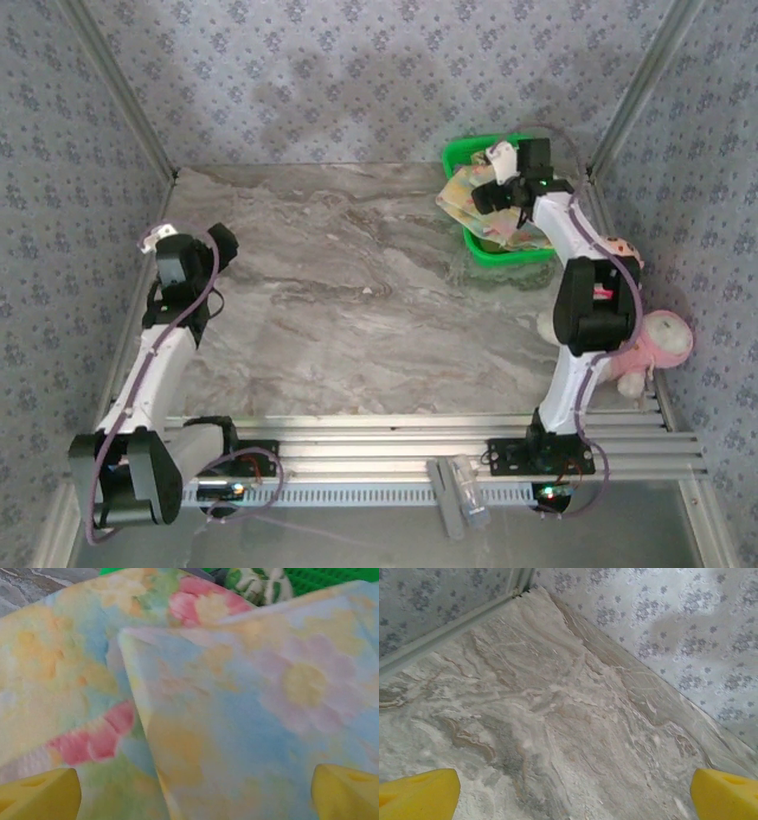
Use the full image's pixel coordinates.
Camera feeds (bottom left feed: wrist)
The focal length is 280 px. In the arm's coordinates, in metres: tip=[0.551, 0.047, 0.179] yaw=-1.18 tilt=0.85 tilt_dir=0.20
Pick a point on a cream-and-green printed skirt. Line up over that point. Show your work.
Cream-and-green printed skirt: at (257, 576)
Where the gripper would land: (188, 780)
Offset right in the image ≈ 0.061 m
Offset up in the image ≈ 0.140 m
Image right, in the arm's axes = (cos(yaw), sin(yaw)) = (cos(-1.18), sin(-1.18)) = (0.381, -0.925)
Image up, in the arm's axes = (-sin(yaw), cos(yaw)) = (0.925, 0.381)
Move = offset right * image right + offset up * image up = 0.061 * (0.381, -0.925) + 0.140 * (0.925, 0.381) = (0.153, -0.003) m
New position = tip + move = (0.551, 0.047) + (0.153, -0.003) = (0.704, 0.044) m
Distance to move = sqrt(0.153^2 + (-0.003)^2) = 0.153 m
Lined up before moving (within 0.02 m)? 0.153 >= 0.02, so no
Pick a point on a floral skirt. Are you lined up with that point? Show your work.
Floral skirt: at (286, 703)
Where the gripper would land: (188, 780)
Offset right in the image ≈ 0.046 m
Offset up in the image ≈ 0.032 m
Image right, in the arm's axes = (cos(yaw), sin(yaw)) = (cos(-1.18), sin(-1.18)) = (0.381, -0.925)
Image up, in the arm's axes = (-sin(yaw), cos(yaw)) = (0.925, 0.381)
Move = offset right * image right + offset up * image up = 0.046 * (0.381, -0.925) + 0.032 * (0.925, 0.381) = (0.047, -0.030) m
New position = tip + move = (0.551, 0.047) + (0.047, -0.030) = (0.598, 0.017) m
Distance to move = sqrt(0.047^2 + (-0.030)^2) = 0.056 m
Lined up (within 0.02 m)? 0.056 >= 0.02, so no
